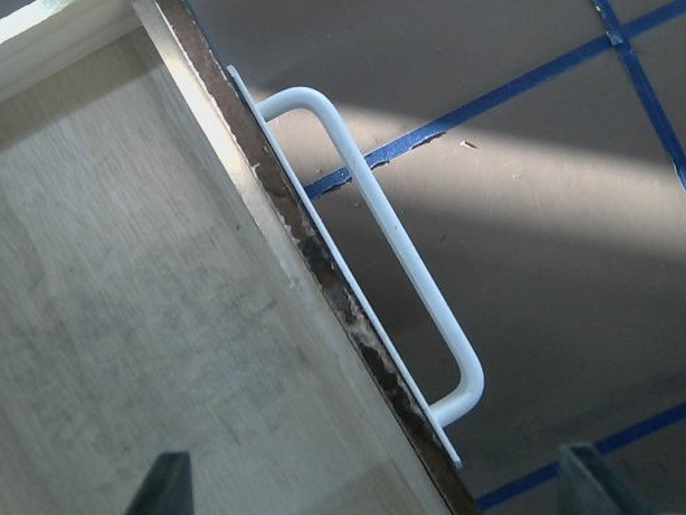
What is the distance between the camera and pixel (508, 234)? 39.7 centimeters
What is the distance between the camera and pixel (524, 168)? 39.3 centimeters
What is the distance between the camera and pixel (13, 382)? 29.0 centimeters
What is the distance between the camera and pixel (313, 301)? 26.0 centimeters
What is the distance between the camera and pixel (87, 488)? 29.4 centimeters
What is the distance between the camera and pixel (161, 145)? 29.0 centimeters
